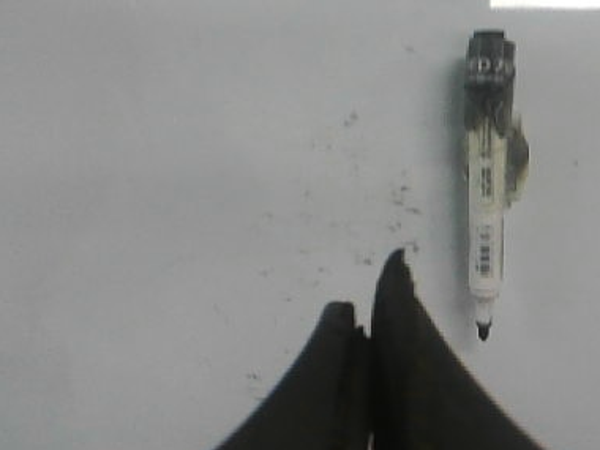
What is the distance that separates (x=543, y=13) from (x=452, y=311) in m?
0.14

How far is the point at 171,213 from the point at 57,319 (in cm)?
7.9

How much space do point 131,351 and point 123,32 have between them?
0.15 metres

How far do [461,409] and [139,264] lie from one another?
304 millimetres

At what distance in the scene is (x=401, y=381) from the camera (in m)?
0.10

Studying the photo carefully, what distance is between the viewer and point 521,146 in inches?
12.61

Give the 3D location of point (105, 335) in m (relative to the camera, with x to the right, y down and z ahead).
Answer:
(-0.093, 0.053, 0.389)

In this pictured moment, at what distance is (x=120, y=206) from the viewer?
1.215 feet

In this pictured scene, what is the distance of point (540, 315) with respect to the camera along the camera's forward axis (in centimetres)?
34.9

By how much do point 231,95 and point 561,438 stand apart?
0.22m

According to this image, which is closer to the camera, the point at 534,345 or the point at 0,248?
the point at 534,345

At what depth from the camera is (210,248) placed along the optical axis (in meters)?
0.37

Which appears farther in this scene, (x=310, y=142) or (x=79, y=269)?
(x=79, y=269)

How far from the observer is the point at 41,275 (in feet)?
1.27

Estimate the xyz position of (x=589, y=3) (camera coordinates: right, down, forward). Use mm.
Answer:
(120, -92, 308)

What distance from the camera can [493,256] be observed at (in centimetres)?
32.2

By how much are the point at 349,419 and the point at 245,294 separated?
0.28 m

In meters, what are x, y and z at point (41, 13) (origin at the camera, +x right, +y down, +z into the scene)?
(-0.113, -0.094, 0.352)

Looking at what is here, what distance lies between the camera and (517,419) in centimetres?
36.5

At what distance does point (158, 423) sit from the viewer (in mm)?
396
